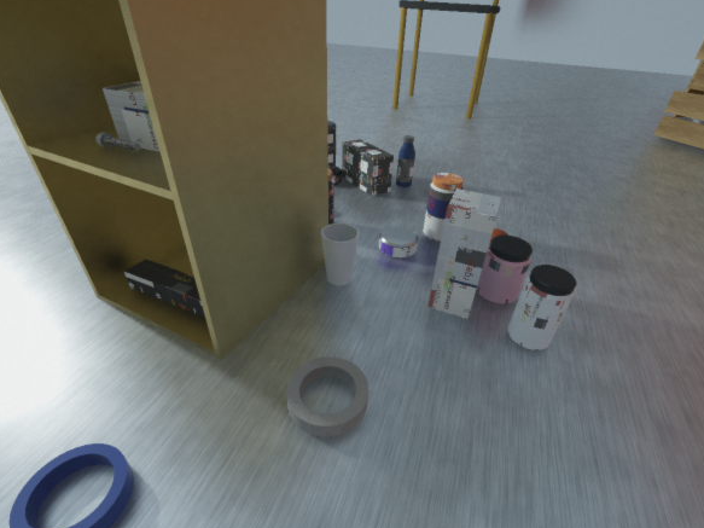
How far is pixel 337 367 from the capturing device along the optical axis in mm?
528

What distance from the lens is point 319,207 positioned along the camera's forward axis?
27.09 inches

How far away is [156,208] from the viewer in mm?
713

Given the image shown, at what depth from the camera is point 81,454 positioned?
41.9 centimetres

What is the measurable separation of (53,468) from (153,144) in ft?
1.30

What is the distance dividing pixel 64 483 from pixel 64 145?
422 mm

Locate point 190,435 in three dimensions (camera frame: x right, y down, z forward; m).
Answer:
(-0.201, 0.213, 0.465)

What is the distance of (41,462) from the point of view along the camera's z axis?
435mm

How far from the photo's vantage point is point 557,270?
557 mm

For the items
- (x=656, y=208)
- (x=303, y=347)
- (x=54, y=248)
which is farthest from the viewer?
(x=656, y=208)

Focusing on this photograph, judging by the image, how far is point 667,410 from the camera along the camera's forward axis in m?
0.51

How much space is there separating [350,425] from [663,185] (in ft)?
4.46

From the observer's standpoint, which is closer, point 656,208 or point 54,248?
point 54,248

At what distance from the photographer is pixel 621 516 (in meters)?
0.40

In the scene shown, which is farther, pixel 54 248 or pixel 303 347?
pixel 54 248

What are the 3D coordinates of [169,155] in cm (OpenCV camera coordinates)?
(-18.6, -11.0, 38.8)

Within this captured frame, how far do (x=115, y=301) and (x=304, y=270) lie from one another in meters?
0.33

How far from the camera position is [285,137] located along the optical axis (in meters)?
0.54

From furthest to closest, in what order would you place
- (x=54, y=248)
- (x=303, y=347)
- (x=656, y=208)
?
(x=656, y=208), (x=54, y=248), (x=303, y=347)

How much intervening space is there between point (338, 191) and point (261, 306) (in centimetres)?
55.2

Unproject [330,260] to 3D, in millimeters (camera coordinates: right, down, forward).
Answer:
(-40, -6, 685)

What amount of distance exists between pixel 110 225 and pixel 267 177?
1.033 ft
